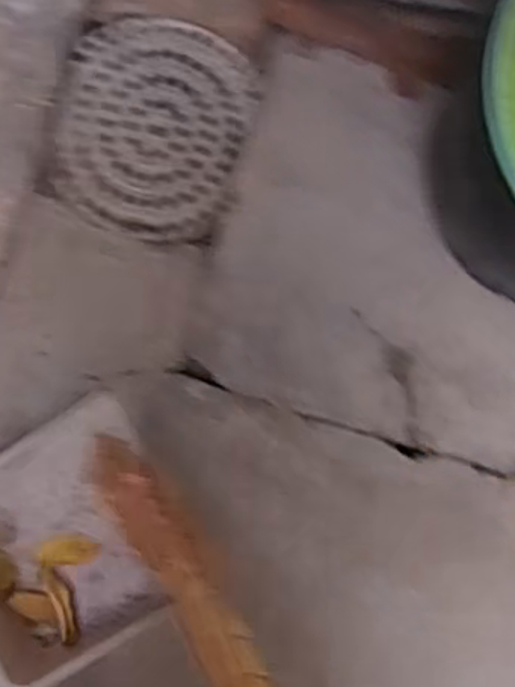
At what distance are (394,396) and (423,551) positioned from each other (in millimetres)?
178

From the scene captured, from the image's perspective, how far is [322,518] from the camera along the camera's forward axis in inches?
39.61

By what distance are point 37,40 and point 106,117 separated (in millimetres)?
120

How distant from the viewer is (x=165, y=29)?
1.064 m

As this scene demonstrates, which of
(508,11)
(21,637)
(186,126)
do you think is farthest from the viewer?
(186,126)

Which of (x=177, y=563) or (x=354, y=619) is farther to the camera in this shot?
(x=354, y=619)

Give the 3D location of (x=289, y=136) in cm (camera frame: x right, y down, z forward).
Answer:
(3.7, -24.7, 105.0)

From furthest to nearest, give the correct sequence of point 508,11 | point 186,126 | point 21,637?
point 186,126 > point 21,637 > point 508,11

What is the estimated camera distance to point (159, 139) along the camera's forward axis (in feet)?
3.487

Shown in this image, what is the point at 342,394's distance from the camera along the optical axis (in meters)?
1.020

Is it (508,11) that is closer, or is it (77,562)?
(508,11)

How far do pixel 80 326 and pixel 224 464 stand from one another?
0.233m

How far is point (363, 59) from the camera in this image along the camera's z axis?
103.0 cm

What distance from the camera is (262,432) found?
3.329 ft

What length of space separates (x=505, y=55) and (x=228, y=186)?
1.293ft

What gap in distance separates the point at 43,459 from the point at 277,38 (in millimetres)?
579

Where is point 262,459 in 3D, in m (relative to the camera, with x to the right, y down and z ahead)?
(0.004, 0.132, 1.005)

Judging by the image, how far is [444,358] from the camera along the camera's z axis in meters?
1.016

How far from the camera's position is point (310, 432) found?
1.014m

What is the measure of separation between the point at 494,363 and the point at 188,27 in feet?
1.774

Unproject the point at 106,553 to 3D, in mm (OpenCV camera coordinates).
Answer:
(-173, 239, 992)

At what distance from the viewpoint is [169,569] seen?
2.499 ft
